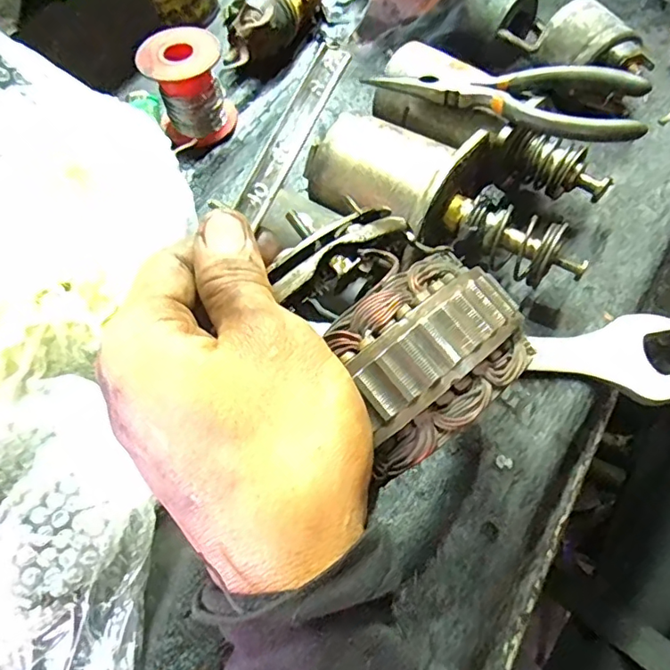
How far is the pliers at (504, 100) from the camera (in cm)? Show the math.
Edge pixels: (365, 83), (646, 83)
Physical size across the line of sight ≈ 15.5 cm
Apparent size = 646 - 365 = 281 px
Focal length ≈ 530 px
Depth = focal length · physical size / apparent size = 530 · 15.5 / 281 = 29.2 cm
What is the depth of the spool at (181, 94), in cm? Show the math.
Edge pixels: (165, 29), (218, 144)
Physical size across the line of sight ≈ 8.6 cm
Apparent size = √((218 - 165)² + (144 - 29)²) = 127 px
Depth = focal length · physical size / apparent size = 530 · 8.6 / 127 = 35.9 cm
